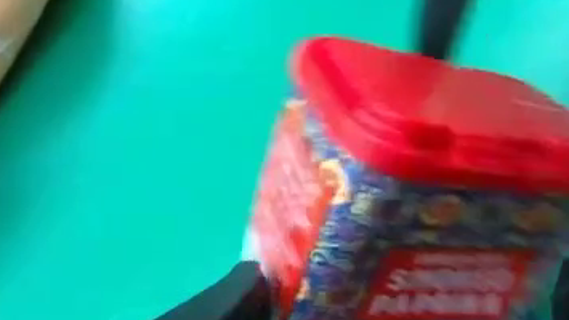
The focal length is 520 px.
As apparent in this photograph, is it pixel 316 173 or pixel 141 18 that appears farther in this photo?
pixel 141 18

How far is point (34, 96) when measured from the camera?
32.5 cm

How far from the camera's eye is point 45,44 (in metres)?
0.342

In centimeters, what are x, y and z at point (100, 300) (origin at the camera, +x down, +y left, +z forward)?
(6.7, 8.6, 25.5)

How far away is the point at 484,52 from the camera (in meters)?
0.255

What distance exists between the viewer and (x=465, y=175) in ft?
0.263

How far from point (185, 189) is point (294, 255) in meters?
0.181

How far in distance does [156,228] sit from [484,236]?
0.202 metres

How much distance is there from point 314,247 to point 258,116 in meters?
0.193

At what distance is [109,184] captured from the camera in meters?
0.283

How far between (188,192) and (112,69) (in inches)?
3.85

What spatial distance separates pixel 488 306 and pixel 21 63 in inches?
12.65

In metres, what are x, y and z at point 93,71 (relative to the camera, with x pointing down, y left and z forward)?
(-0.050, 0.107, 0.322)

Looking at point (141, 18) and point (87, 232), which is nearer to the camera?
point (87, 232)

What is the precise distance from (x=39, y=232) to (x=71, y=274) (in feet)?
0.106

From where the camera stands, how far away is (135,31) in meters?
0.327

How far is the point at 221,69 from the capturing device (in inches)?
11.70

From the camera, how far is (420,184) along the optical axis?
0.262ft

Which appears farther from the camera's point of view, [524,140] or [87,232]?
[87,232]

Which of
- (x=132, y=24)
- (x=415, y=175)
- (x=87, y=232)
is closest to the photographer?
(x=415, y=175)

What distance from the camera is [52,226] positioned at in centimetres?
28.2

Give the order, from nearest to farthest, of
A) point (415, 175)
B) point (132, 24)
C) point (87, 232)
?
point (415, 175), point (87, 232), point (132, 24)

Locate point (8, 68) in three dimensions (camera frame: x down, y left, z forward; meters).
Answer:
(-0.052, 0.158, 0.332)
